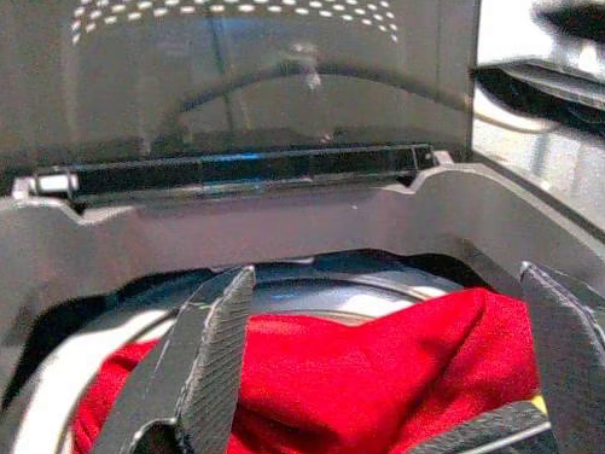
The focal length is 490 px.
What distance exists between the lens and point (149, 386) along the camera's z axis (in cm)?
7.3

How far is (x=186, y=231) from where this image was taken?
0.435m

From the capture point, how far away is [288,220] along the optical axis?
1.485 feet

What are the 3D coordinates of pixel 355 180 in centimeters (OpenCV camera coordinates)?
(5.0, -4.4, 45.8)

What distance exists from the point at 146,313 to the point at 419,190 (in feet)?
0.889

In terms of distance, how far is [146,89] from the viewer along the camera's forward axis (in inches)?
16.38

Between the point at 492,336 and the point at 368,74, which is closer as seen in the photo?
the point at 492,336

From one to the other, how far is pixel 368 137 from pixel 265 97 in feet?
0.354

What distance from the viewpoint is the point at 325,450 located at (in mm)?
289

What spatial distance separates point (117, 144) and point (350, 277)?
25.0 centimetres

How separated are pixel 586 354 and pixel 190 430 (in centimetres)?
6.2

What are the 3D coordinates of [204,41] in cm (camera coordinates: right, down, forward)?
(-8.2, -15.5, 41.1)

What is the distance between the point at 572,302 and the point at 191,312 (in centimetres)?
6.8

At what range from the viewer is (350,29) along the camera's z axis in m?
0.432

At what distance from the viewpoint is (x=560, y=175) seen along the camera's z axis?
76.6cm

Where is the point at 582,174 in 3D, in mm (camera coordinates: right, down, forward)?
(445, -83, 760)

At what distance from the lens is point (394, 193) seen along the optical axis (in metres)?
0.454

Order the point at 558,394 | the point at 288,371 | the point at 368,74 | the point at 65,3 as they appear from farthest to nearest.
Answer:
the point at 368,74 → the point at 65,3 → the point at 288,371 → the point at 558,394

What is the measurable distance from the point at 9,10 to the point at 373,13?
289 mm

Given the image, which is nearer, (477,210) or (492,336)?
(492,336)

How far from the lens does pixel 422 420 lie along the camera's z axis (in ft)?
1.004

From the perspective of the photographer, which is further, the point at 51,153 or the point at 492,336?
the point at 51,153

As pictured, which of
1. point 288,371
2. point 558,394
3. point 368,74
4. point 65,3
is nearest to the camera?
point 558,394
